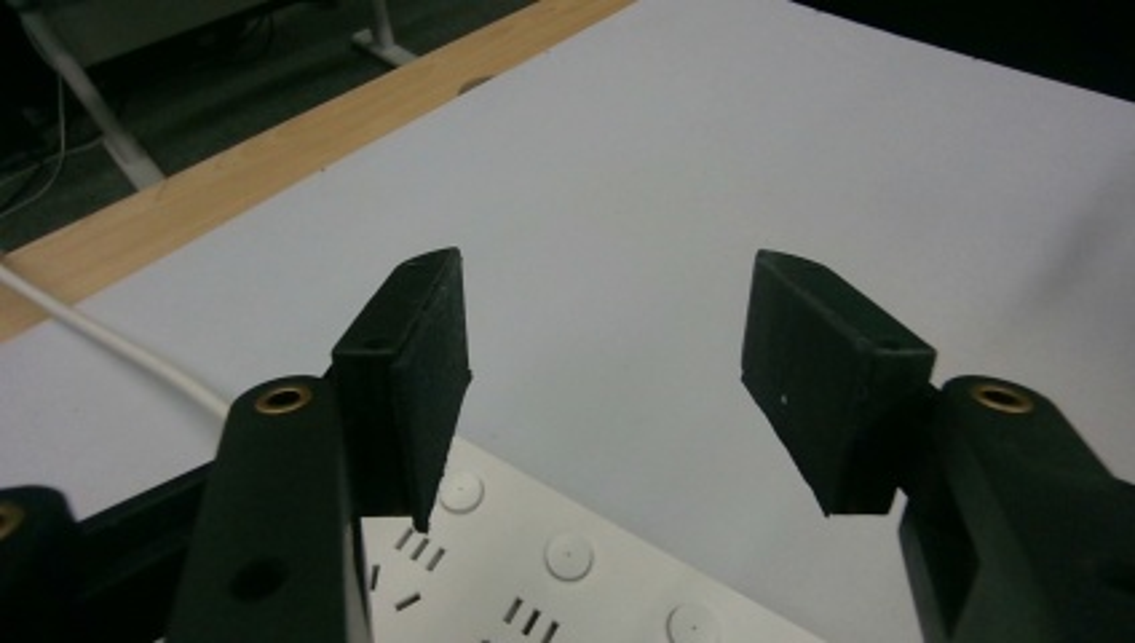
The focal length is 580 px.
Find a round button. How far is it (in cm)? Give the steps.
Location: (568, 555)
Edges: (547, 557), (592, 557)
Span in the image = 592 - 547 = 45 px
Physical span ≈ 1.4 cm
Distance from the camera = focal length · physical span / span in the image = 580 · 1.4 / 45 = 18.0 cm
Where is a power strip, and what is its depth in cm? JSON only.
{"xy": [526, 572], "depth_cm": 18.1}
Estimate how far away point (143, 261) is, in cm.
32.5
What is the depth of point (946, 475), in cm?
7.0
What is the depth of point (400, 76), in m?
0.456
